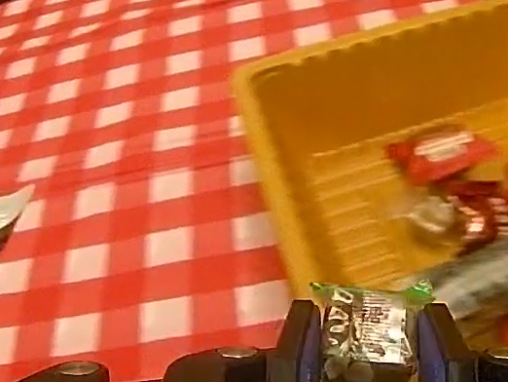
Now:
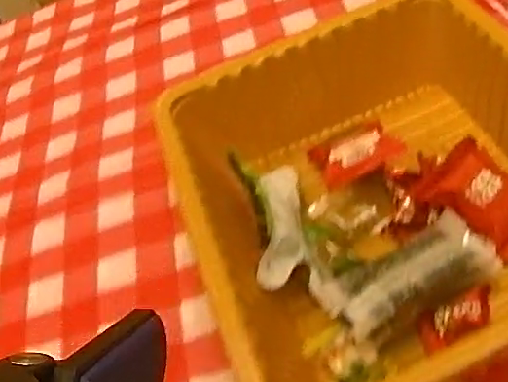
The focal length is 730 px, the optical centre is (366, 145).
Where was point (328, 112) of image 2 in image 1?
[408, 111]
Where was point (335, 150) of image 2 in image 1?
[420, 147]
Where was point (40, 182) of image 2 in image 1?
[89, 148]
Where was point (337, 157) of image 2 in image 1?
[424, 152]
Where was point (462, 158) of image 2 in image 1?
out of view
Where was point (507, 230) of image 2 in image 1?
out of view
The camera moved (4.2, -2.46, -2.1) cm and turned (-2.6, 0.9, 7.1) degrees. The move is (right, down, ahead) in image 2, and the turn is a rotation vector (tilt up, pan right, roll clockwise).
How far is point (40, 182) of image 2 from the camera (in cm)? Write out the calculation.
Match in image 1: (89, 148)
Lens distortion: too large to triangulate
Depth ~ 52.9 cm
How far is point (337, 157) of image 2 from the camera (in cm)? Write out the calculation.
Match in image 1: (424, 152)
Lens distortion: small
Corrected for the turn = (424, 152) rotated by (2.6, -0.9, -7.1) degrees = (411, 112)
Disparity in x = 411 - 337 = 74 px
Pixels from centre = 411 - 366 = 45 px
Depth = (focal length * move right - pixels from centre * move ahead) / disparity = (730 * 4.2 - 45 * (-2.1)) / 74 = (3066 - (-94.5)) / 74 = 3160.5 / 74 = 42.7 cm
